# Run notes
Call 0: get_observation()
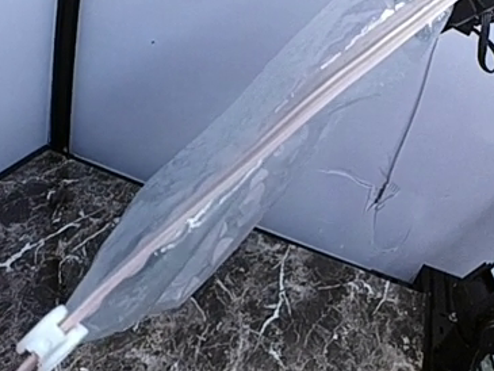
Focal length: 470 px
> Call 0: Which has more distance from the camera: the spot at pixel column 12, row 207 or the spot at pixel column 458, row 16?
The spot at pixel column 12, row 207
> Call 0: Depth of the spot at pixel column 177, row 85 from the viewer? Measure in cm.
75.3 cm
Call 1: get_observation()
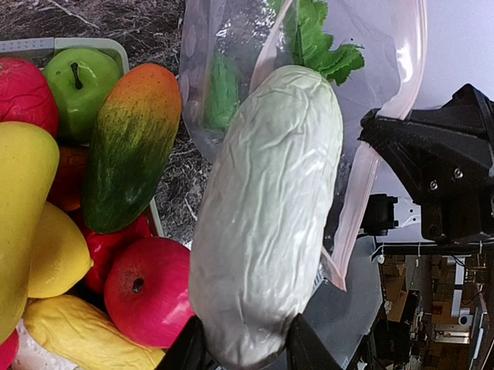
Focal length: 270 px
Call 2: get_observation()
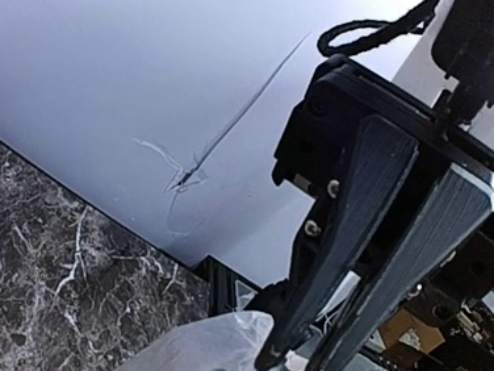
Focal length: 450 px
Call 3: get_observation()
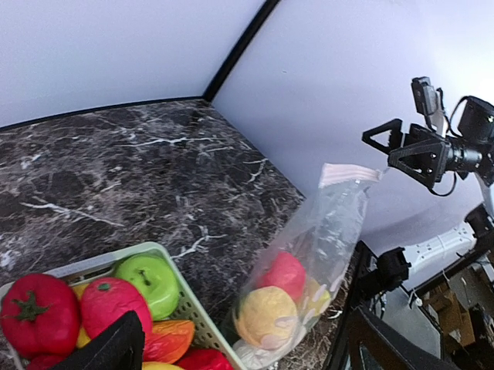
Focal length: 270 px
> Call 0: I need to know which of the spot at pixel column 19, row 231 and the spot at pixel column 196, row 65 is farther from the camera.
The spot at pixel column 196, row 65
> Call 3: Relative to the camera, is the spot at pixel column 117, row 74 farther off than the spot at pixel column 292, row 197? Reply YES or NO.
NO
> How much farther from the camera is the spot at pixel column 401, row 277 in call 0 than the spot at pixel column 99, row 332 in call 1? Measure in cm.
65.7 cm
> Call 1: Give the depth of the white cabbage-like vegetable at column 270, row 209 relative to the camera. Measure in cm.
8.1 cm
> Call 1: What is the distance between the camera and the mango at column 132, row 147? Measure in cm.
14.6 cm
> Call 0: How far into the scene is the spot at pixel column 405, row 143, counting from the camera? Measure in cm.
68.7 cm
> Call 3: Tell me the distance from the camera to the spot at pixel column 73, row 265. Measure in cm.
22.9 cm
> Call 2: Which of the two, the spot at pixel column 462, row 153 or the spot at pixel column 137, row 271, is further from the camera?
The spot at pixel column 137, row 271
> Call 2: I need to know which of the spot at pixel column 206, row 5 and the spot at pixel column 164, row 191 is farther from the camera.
The spot at pixel column 164, row 191
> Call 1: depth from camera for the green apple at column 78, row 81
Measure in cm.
15.3 cm
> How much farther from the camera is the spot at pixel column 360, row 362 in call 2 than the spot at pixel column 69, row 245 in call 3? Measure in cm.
57.7 cm
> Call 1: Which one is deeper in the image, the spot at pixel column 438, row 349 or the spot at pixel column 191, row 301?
The spot at pixel column 438, row 349
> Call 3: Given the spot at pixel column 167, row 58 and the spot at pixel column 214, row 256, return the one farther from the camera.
The spot at pixel column 167, row 58
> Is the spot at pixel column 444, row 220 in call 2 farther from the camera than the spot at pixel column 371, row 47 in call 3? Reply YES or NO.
NO
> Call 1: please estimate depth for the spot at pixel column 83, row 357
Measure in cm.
11.7 cm
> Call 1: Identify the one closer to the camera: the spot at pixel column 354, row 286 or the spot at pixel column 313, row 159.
The spot at pixel column 313, row 159
